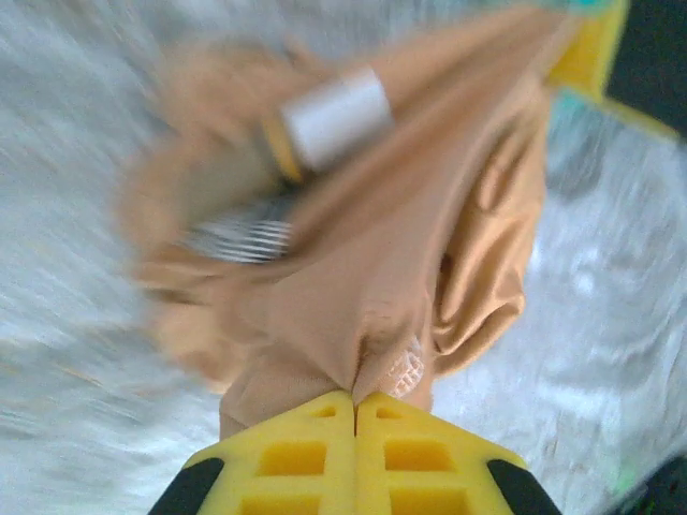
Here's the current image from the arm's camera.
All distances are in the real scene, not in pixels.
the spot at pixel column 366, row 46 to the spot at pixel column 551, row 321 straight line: 29 centimetres
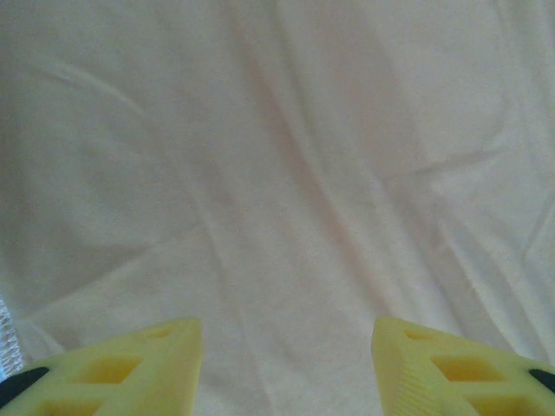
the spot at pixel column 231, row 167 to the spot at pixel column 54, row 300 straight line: 9 centimetres
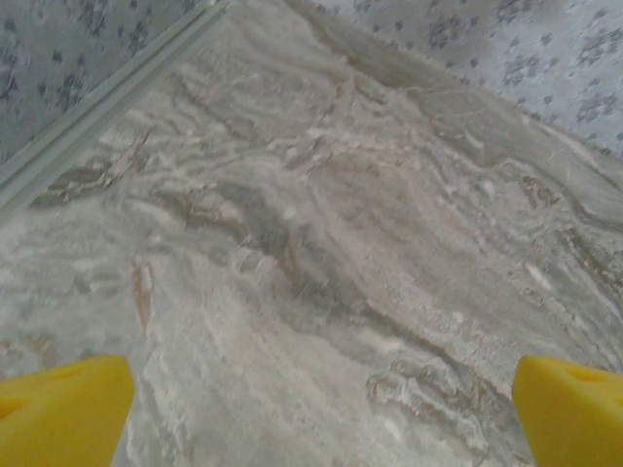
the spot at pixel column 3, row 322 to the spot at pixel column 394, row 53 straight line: 51 centimetres
